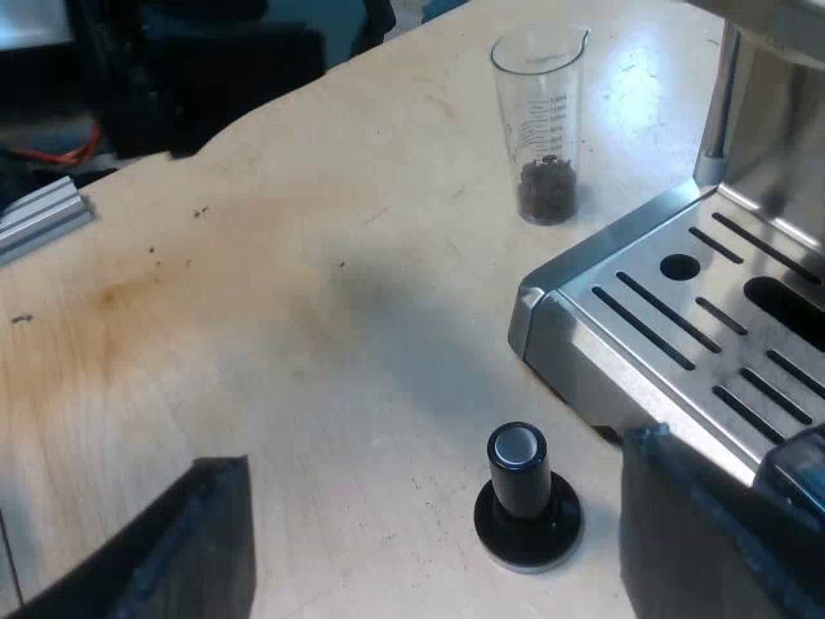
### How wide should I open the fingers to get around the black knob? Tell me briefly.
1.9in or so.

### How far does the camera sit from the aluminium rail? Tell me briefly.
I'd estimate 23.5in.

